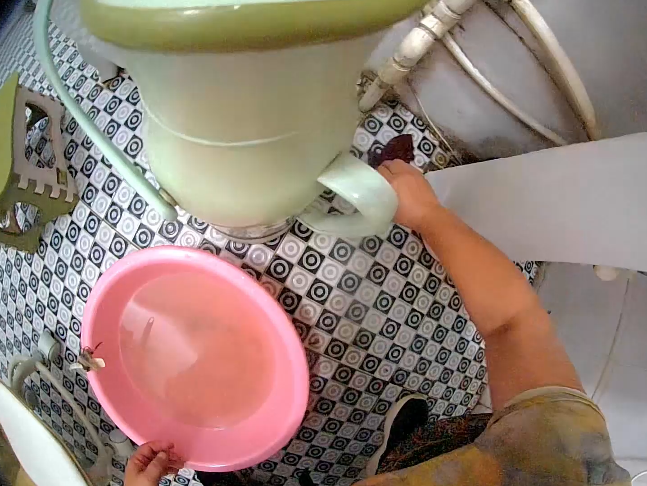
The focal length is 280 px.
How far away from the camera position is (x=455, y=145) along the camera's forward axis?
0.50 m

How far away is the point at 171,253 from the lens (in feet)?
1.04

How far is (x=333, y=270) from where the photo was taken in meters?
0.45

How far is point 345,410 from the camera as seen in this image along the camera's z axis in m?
0.45

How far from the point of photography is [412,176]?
374mm

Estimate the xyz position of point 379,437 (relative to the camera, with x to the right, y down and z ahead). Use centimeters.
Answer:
(10.3, 40.7, 46.7)

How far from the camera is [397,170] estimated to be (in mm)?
393

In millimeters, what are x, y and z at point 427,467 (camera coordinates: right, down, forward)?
(77, 186, 161)

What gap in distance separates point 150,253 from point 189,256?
7.6 centimetres

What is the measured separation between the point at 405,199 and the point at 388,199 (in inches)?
8.70

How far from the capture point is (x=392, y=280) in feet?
1.56

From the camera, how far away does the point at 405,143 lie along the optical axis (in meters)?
0.45

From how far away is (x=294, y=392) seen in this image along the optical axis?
1.128 feet

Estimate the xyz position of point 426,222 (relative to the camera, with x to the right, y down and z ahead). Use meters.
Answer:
(0.132, -0.027, 0.338)
